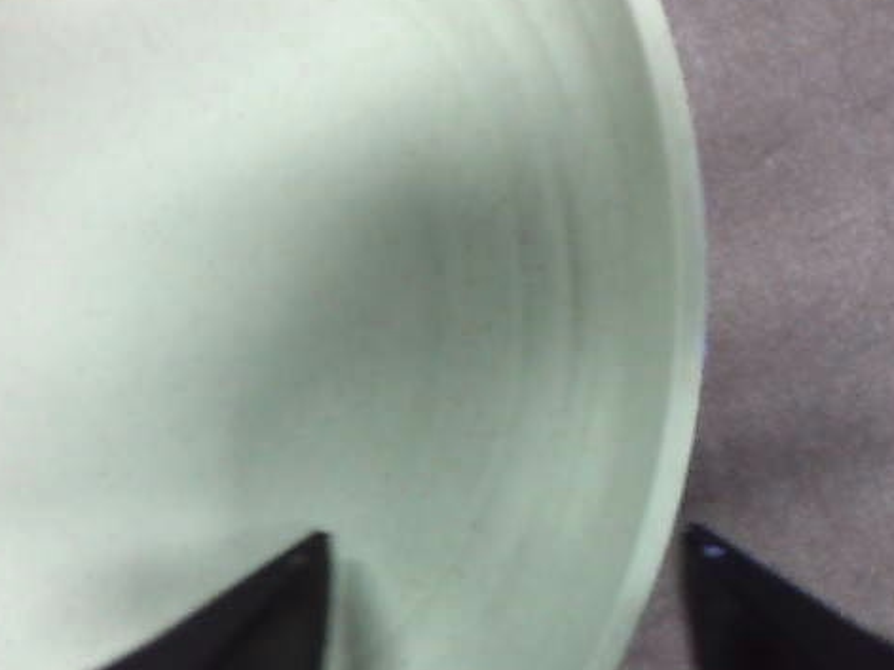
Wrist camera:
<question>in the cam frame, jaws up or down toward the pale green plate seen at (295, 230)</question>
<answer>Up.</answer>
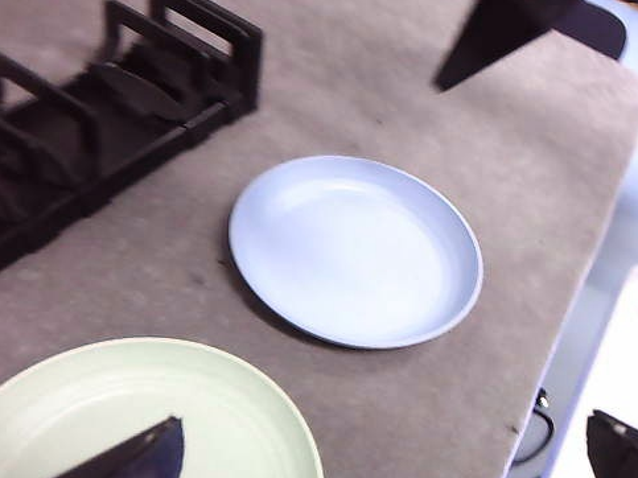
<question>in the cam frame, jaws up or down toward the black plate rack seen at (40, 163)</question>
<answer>Up.</answer>
